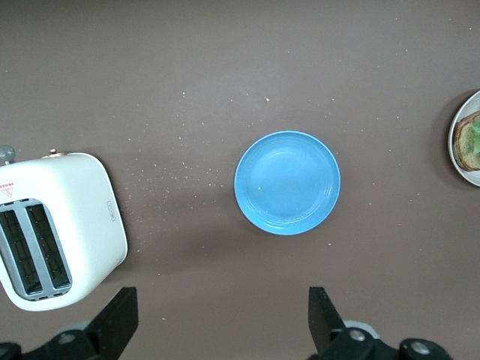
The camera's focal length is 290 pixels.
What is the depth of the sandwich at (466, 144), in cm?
54.2
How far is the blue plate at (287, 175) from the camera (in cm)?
53.9
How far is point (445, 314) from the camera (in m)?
0.619
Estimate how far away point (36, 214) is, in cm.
41.6
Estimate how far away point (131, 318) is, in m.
0.143
